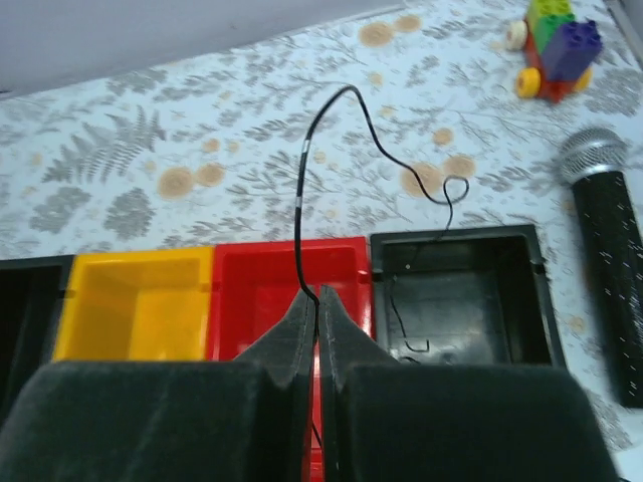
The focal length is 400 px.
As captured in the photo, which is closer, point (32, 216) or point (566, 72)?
point (566, 72)

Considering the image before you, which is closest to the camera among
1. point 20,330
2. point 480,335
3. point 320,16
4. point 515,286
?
point 515,286

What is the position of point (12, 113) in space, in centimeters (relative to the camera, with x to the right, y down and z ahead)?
(-40.2, -17.1, 50.7)

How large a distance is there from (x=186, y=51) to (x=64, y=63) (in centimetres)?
15.6

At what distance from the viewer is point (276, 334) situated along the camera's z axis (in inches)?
3.80

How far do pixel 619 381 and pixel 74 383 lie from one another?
365mm

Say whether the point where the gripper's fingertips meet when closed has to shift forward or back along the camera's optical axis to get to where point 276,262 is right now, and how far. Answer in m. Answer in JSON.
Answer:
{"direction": "forward", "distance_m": 0.170}

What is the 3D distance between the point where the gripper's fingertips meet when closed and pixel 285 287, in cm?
22.3

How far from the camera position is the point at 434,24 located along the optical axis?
0.460 meters

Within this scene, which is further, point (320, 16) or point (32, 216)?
point (320, 16)

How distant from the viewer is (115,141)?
46.7 cm

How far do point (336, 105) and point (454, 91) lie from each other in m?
0.129

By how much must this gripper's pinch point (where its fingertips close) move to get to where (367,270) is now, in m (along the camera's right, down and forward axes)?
(0.034, -0.001, 0.136)

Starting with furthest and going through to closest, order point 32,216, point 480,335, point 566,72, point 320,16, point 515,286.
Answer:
point 320,16 > point 32,216 > point 566,72 > point 480,335 > point 515,286

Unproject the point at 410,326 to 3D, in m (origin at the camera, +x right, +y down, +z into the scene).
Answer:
(0.076, 0.070, 0.340)

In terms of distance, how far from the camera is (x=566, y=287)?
337 millimetres

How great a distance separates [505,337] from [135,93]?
0.497 m

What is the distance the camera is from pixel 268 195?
0.411 m

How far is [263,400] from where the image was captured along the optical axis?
40 millimetres

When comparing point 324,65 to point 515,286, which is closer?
point 515,286

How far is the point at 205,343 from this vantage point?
284 mm

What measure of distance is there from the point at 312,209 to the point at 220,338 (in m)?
0.164

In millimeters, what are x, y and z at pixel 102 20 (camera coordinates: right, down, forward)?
(-256, -263, 456)

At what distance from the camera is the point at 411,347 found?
0.334 meters

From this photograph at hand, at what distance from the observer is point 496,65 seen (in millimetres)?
427

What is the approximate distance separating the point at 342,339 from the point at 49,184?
1.631 ft

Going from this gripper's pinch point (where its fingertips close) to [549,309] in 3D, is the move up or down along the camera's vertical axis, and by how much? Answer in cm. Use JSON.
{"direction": "down", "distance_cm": 2.3}
